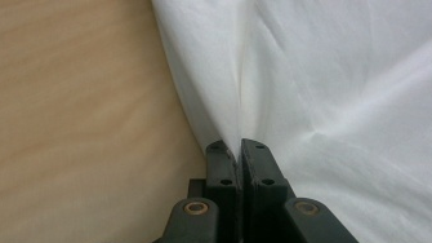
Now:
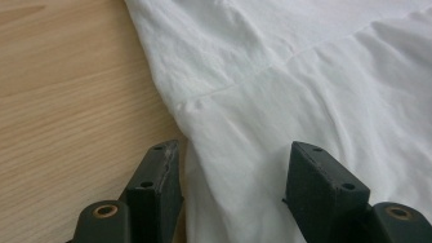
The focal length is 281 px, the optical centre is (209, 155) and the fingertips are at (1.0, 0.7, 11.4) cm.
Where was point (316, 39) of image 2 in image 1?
out of view
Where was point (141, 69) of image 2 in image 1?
out of view
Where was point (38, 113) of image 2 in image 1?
[42, 16]
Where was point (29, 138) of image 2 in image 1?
[36, 34]
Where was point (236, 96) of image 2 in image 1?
out of view
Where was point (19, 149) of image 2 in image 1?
[29, 42]
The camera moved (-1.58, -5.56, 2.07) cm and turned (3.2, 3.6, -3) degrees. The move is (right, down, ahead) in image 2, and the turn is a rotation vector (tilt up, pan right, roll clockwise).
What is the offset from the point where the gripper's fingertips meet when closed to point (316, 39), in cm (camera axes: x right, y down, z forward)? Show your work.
Match in image 1: out of view, so can't triangulate
Depth ≈ 18.2 cm
Right of the camera = (x − centre x) × depth / focal length = (316 − 209) × 18.2 / 281 = 6.9 cm
Down from the camera = (y − centre y) × depth / focal length = (39 − 155) × 18.2 / 281 = -7.5 cm
From the fingertips = (right, down, depth) − fingertips = (6.9, -7.5, 18.2) − (1.0, 0.7, 11.4) = (5.9, -8.2, 6.8) cm
Is that point where the fingertips would close? no
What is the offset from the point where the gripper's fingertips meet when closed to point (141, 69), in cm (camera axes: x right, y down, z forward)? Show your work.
Match in image 1: out of view, so can't triangulate
Depth ≈ 15.0 cm
Right of the camera = (x − centre x) × depth / focal length = (141 − 209) × 15.0 / 281 = -3.6 cm
Down from the camera = (y − centre y) × depth / focal length = (69 − 155) × 15.0 / 281 = -4.6 cm
From the fingertips = (right, down, depth) − fingertips = (-3.6, -4.6, 15.0) − (1.0, 0.7, 11.4) = (-4.6, -5.3, 3.6) cm
Is that point where the fingertips would close? no
